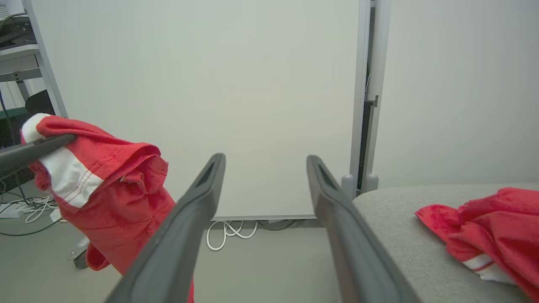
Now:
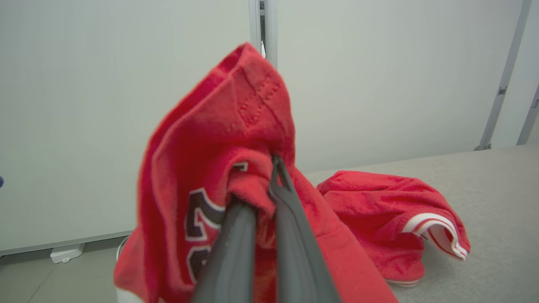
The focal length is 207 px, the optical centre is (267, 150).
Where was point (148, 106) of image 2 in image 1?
[248, 103]
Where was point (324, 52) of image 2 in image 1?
[441, 46]
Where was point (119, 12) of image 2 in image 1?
[232, 15]
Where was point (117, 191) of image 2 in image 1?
hidden
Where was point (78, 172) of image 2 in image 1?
[183, 159]
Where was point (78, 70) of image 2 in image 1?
[194, 70]
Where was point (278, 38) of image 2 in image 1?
[386, 32]
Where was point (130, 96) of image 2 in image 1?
[234, 93]
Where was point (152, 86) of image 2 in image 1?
[253, 85]
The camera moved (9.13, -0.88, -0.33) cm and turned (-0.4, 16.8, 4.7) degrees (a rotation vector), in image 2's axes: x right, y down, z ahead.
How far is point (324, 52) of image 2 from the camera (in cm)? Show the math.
Same point in image 1: (441, 46)
Lens distortion: too large to triangulate
Depth by eye ≈ 64.1 cm
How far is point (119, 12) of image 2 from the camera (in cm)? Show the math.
Same point in image 1: (232, 15)
Lens distortion: too large to triangulate
Depth by eye ≈ 49.3 cm
